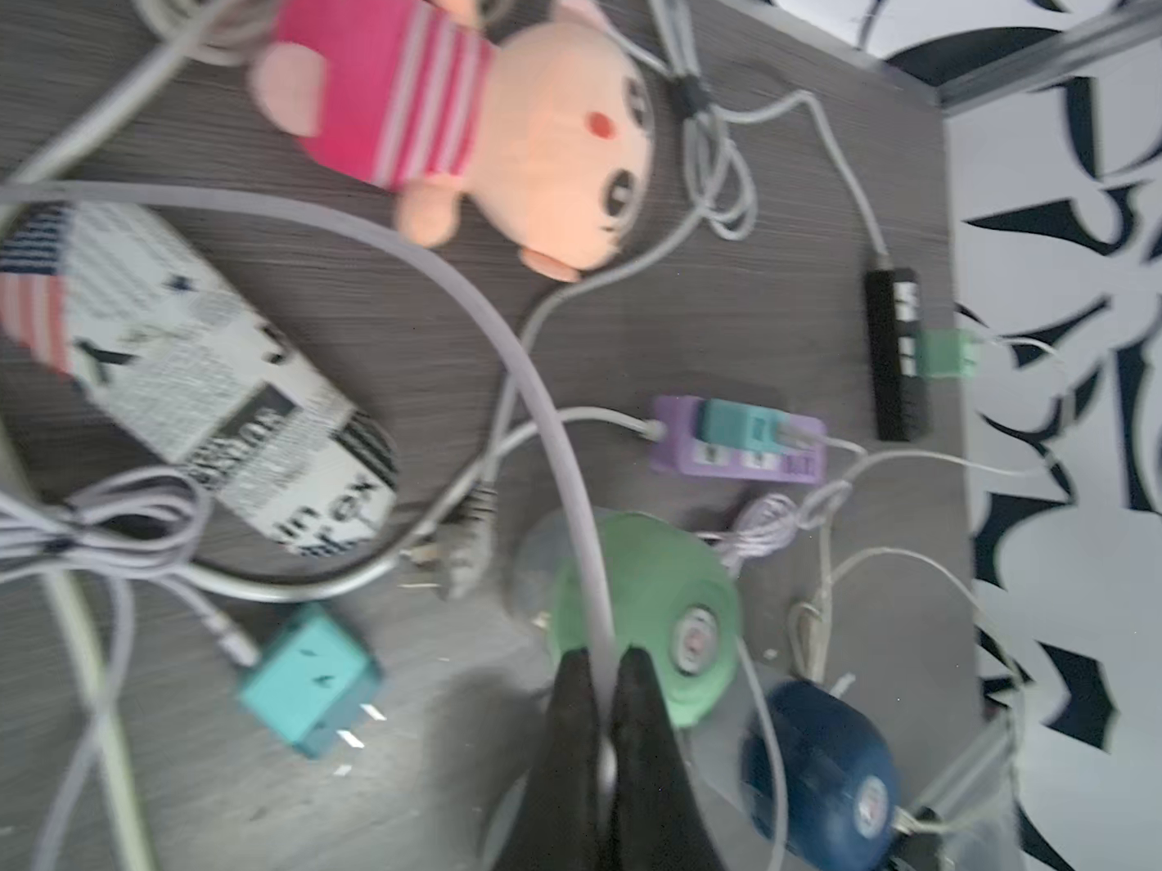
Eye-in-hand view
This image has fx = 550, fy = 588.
Hey, how wide's the teal adapter located at (x=310, y=688), in mm? Answer: 50mm.
Say the depth of the mint green grinder. In mm, please. Answer: 241mm.
